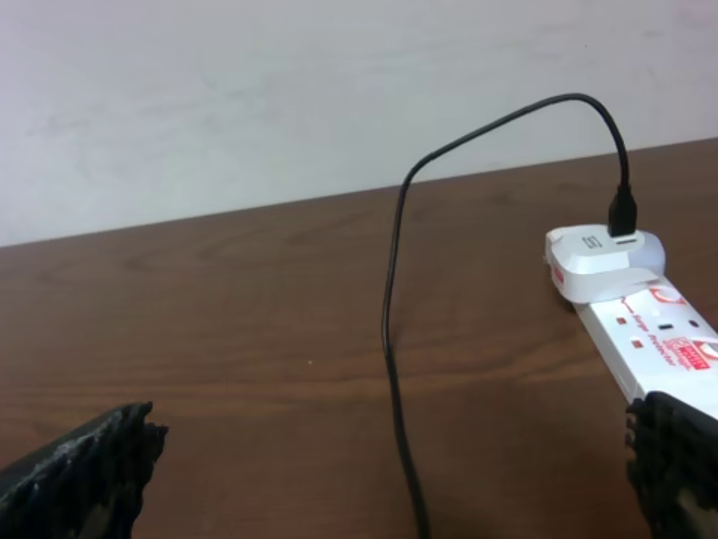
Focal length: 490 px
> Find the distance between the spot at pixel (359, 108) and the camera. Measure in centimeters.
57.0 centimeters
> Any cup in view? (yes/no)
no
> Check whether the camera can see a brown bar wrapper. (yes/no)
no
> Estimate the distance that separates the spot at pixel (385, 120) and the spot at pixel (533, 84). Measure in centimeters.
17.5 centimeters
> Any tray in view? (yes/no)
no
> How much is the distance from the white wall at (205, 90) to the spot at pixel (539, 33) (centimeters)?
38.1 centimeters
